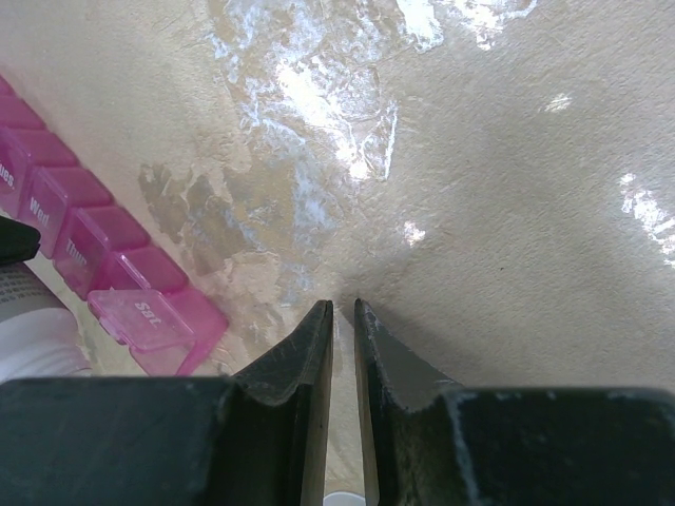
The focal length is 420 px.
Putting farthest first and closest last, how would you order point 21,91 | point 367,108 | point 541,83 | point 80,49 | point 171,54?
1. point 21,91
2. point 80,49
3. point 171,54
4. point 367,108
5. point 541,83

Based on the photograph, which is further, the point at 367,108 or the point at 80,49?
the point at 80,49

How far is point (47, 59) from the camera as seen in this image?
0.198 meters

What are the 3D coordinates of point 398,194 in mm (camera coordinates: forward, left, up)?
(140, -18, 22)

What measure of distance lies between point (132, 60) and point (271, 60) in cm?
7.2

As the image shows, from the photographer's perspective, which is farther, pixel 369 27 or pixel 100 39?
pixel 100 39

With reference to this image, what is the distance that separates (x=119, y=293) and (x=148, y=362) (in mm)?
30

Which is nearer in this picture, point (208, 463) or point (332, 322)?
point (208, 463)

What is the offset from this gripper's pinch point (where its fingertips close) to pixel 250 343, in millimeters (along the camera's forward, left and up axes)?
(34, 41, -19)

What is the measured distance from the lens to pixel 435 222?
0.136 m

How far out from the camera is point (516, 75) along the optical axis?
0.117 meters

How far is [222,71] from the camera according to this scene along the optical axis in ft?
0.518

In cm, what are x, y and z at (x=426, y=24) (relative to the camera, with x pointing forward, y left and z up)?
(12.4, -2.4, 7.1)

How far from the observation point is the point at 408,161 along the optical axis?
136 mm

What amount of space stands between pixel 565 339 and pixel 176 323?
5.62 inches

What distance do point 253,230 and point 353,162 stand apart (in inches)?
2.05

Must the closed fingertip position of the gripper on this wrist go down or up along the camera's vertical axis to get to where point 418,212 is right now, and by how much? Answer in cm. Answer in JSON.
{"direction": "up", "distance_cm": 3.4}

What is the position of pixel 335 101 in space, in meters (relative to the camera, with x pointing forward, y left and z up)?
(0.141, 0.003, 0.054)

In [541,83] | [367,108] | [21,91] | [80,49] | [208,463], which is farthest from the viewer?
[21,91]

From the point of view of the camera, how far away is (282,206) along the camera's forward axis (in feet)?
0.526

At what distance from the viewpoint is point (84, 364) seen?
0.505 feet

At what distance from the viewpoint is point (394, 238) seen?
0.471 feet

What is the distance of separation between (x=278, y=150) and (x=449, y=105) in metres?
0.064

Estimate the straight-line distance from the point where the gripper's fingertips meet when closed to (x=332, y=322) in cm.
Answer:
0.6

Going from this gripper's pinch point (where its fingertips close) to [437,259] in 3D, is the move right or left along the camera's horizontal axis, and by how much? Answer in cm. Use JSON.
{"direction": "right", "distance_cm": 3.2}

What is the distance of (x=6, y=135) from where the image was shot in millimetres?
187
